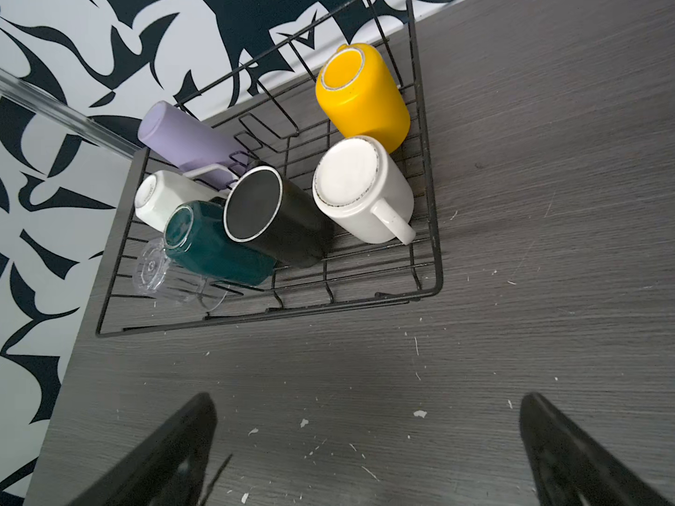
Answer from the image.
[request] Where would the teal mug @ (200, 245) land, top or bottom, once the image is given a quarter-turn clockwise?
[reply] top
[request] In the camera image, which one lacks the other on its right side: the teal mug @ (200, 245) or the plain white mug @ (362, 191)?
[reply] the plain white mug
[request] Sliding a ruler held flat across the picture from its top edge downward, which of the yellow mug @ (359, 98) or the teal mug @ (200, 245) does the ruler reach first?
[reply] the yellow mug
